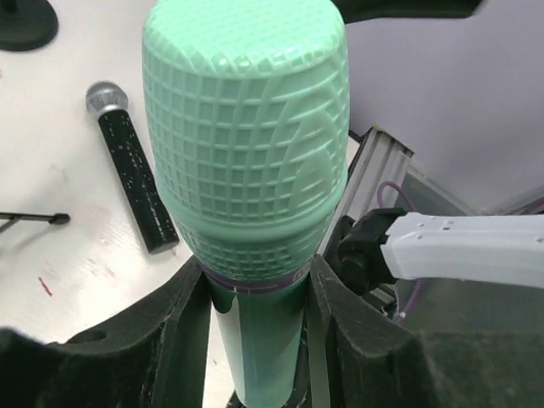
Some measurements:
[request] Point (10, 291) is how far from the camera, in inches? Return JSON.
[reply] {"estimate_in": 16.4}
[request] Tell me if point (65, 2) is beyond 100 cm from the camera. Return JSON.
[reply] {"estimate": false}
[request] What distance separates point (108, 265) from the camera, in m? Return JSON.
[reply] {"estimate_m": 0.464}
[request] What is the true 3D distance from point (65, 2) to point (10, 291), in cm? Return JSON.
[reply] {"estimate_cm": 42.3}
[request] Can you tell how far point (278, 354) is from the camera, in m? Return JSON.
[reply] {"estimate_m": 0.144}
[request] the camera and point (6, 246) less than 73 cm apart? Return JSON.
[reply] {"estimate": true}
